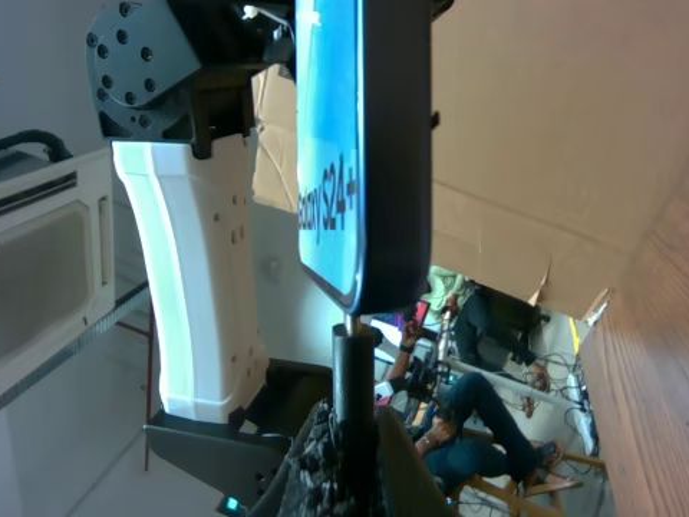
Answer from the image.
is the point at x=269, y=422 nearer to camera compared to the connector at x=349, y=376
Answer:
no
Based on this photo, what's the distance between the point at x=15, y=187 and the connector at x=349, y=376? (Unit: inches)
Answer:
84.5 in
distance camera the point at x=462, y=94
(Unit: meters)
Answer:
0.734 m
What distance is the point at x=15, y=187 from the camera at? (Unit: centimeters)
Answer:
180.7 cm
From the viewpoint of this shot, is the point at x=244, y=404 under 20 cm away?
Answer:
no
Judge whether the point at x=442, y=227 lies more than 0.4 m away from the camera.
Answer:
yes
